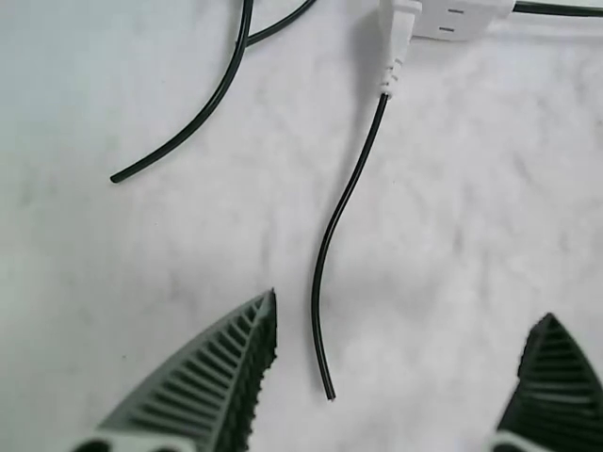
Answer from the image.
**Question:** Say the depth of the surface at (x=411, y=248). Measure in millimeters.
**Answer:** roughly 170 mm

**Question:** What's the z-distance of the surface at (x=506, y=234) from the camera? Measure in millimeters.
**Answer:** roughly 169 mm

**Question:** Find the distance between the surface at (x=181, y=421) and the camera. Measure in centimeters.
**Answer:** roughly 8.4 cm

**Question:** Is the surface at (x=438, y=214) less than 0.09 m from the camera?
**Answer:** no

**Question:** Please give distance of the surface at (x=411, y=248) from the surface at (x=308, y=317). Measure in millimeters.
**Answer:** roughly 49 mm

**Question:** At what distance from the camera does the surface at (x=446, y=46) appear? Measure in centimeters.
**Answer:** roughly 18.5 cm

